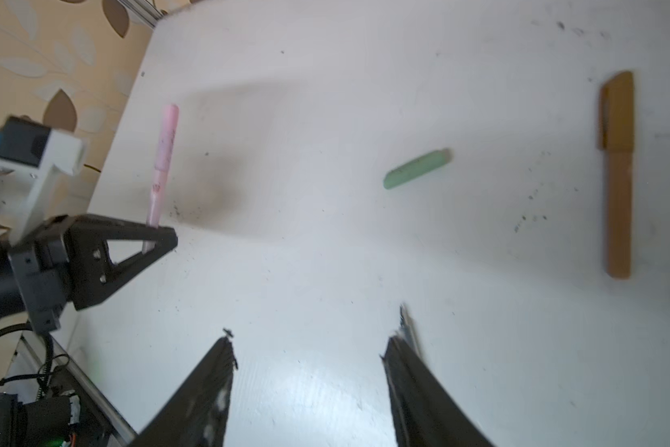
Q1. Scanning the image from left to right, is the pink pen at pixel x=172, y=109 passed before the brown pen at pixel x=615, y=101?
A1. yes

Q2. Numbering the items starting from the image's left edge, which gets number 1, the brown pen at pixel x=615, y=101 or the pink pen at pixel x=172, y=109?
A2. the pink pen

